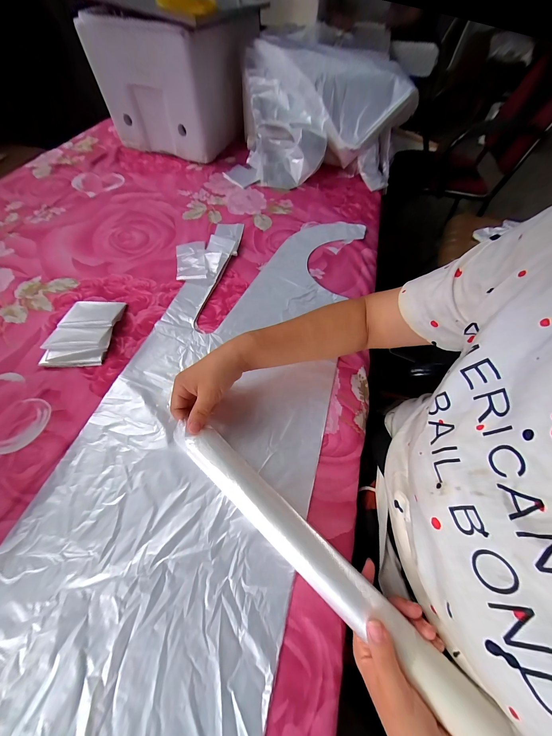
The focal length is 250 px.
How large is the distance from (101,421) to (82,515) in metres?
0.109

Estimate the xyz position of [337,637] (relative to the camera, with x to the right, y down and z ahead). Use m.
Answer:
(0.061, 0.270, 0.250)

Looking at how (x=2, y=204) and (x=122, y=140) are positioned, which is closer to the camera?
(x=2, y=204)

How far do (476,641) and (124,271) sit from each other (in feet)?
2.112

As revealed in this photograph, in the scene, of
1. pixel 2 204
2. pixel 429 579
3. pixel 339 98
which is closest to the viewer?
pixel 429 579

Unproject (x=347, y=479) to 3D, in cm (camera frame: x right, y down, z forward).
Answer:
(9.1, 14.2, 32.0)

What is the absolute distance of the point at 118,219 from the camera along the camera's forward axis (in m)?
0.554

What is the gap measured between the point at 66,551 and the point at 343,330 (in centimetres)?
40.1

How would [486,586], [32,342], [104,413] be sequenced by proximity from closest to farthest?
[486,586]
[104,413]
[32,342]

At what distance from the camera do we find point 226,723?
0.216 metres

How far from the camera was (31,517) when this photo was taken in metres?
0.278

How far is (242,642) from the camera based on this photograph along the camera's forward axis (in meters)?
0.240

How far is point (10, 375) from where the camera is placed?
0.361m

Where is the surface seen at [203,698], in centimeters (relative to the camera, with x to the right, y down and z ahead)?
(-6.4, 29.2, 22.1)

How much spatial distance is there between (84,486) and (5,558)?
8.6cm

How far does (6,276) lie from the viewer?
45.6 centimetres

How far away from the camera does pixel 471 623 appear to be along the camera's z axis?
0.170 m

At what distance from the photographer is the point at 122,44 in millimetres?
540

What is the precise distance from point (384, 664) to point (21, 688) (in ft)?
1.018

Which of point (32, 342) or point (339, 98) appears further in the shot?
point (339, 98)

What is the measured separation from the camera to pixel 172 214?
0.573 metres

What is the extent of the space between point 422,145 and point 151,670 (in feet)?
8.162

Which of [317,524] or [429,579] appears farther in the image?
[317,524]
